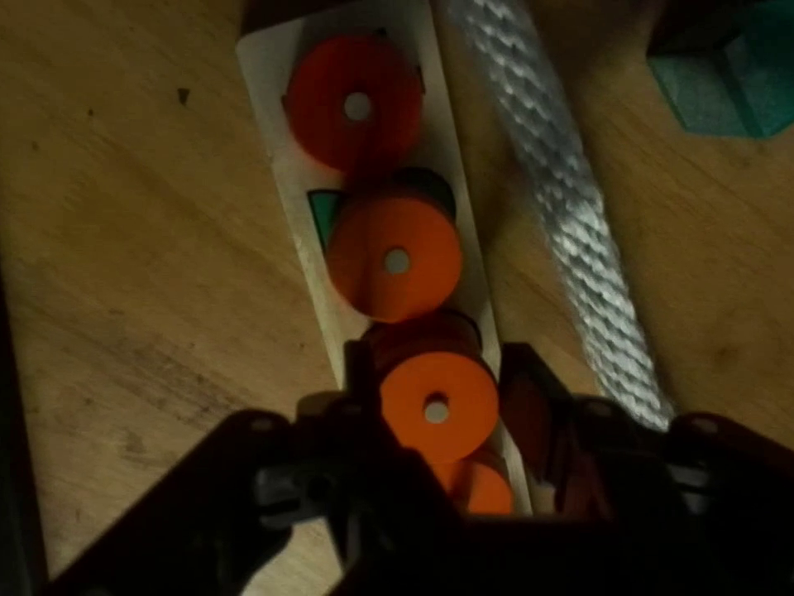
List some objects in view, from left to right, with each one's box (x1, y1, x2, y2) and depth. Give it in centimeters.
1. wooden peg board: [237, 0, 529, 512]; 16.8 cm
2. teal plastic part: [307, 190, 346, 251]; 17.6 cm
3. white braided rope: [450, 0, 676, 430]; 16.9 cm

